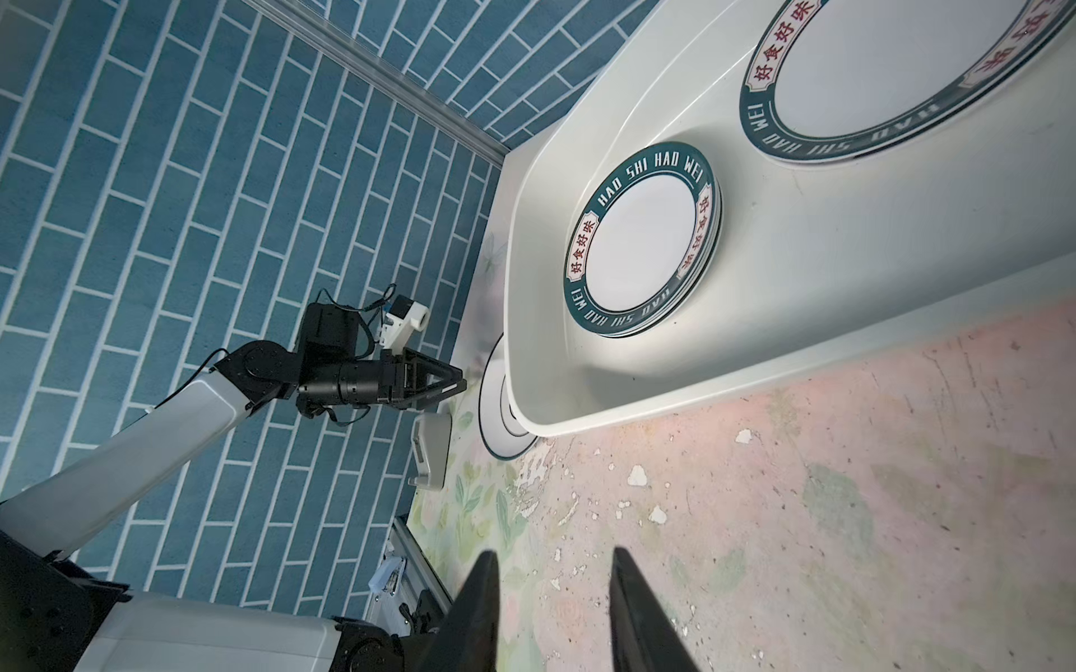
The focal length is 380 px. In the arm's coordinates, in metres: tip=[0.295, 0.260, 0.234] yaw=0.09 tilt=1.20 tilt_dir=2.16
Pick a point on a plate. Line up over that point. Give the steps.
Plate: pixel (644, 234)
Going straight down, the gripper lands at: (838, 565)
Error right in the image ≈ -0.064 m
Error up in the image ≈ 0.266 m
Image right, in the arm's axes = (cos(yaw), sin(yaw)) = (cos(0.09), sin(0.09)) = (0.996, 0.090)
Image up, in the arm's axes = (-sin(yaw), cos(yaw)) = (-0.090, 0.996)
Move = error right × image right + error up × image up = -0.064 × (0.996, 0.090) + 0.266 × (-0.090, 0.996) = (-0.088, 0.259) m
Goal = tip + move = (0.295, 0.260) + (-0.088, 0.259) = (0.207, 0.519) m
Length of the move = √((-0.088)² + 0.259²) = 0.274 m
Lined up to begin with (within 0.02 m)? 0.274 ≥ 0.02, so no
